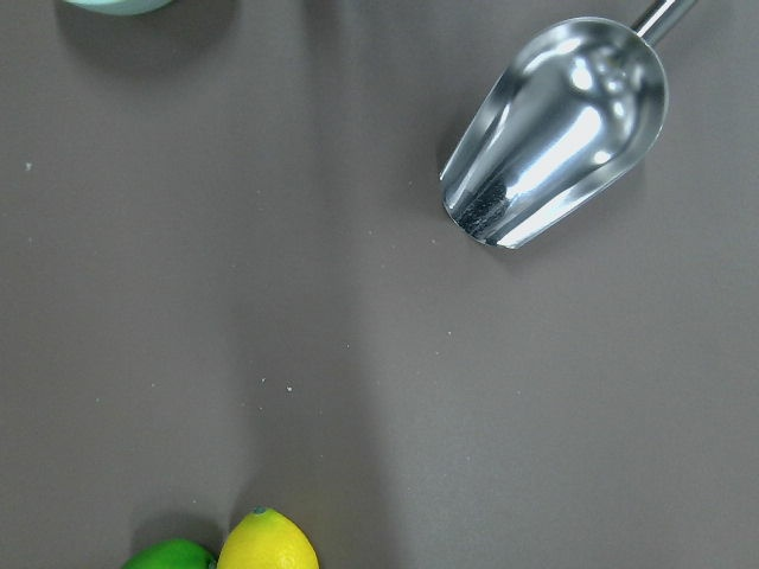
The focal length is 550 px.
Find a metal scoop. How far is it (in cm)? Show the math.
Pixel: (575, 109)
Edges: (511, 64), (639, 160)
Size in the image = sqrt((639 - 511)^2 + (160 - 64)^2) = 160 px
Actual size: about 9.8 cm
Depth = focal length * actual size / size in the image = 550 * 9.8 / 160 = 33.7 cm
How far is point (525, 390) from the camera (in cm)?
37.3
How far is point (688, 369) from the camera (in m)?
0.36
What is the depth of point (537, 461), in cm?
37.4
